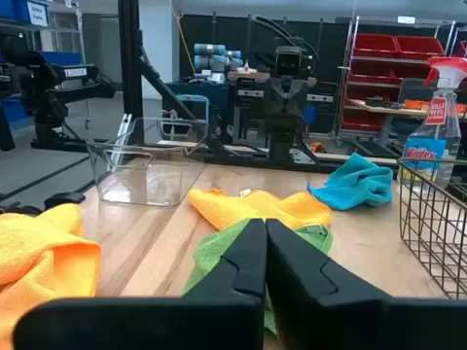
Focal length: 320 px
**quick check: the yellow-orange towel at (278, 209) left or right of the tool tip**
right

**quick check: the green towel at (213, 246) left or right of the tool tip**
left

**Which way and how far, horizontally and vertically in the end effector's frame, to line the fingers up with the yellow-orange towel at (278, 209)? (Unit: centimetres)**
right 5.0 centimetres; down 14.5 centimetres

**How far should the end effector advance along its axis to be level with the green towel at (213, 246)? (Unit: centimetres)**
about 17.3 centimetres

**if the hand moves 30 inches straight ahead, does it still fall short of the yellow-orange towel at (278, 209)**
no

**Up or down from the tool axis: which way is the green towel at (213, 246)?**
down

